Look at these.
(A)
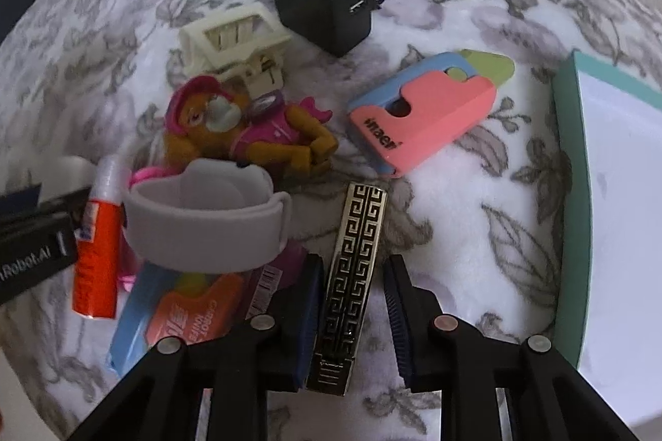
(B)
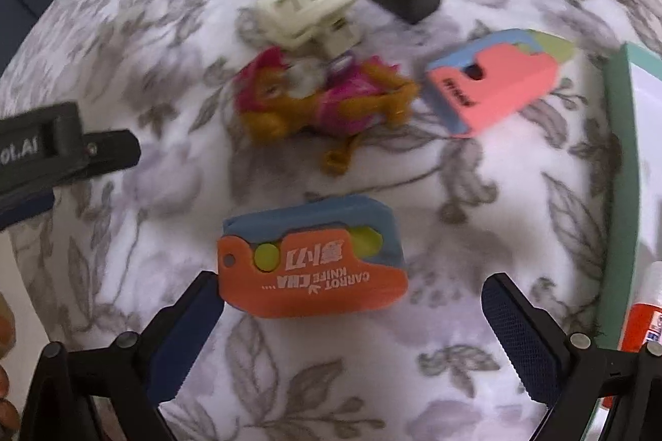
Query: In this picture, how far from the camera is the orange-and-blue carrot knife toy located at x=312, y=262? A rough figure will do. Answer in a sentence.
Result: The camera sees the orange-and-blue carrot knife toy located at x=312, y=262 at a depth of 10 cm.
